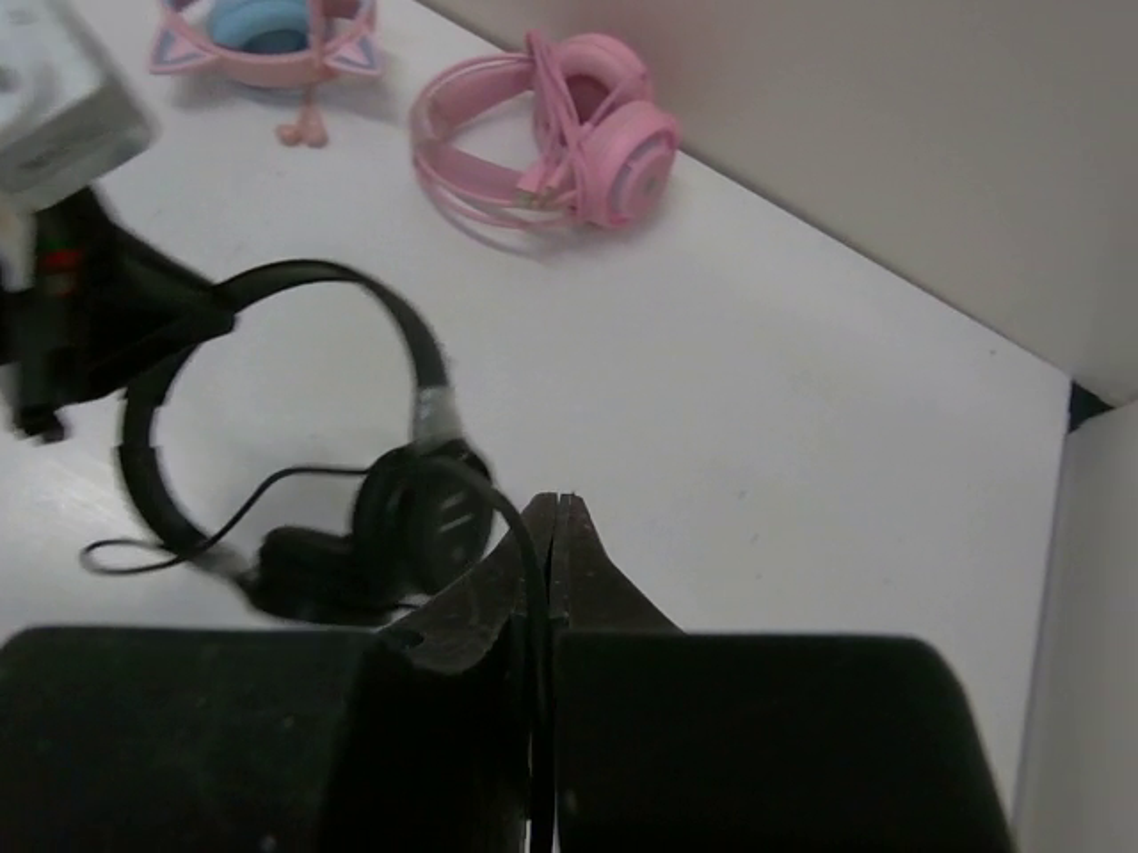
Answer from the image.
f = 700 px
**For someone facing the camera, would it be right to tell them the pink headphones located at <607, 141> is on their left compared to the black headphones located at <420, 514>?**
Yes

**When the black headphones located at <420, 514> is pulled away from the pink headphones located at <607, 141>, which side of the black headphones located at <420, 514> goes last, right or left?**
Right

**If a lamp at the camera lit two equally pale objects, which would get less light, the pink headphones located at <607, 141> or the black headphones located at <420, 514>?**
The pink headphones

